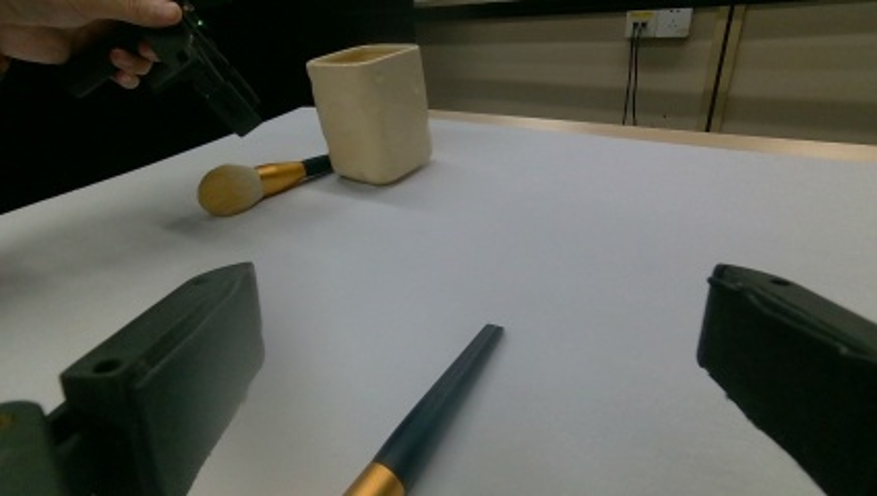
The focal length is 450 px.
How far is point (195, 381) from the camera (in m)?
0.07
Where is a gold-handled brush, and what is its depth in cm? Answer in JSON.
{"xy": [236, 187], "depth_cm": 38.7}
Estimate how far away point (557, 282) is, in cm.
26.1
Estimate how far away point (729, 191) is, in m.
0.33
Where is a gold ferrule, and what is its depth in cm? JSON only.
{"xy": [375, 474], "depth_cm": 15.6}
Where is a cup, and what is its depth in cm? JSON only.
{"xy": [367, 77], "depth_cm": 35.5}
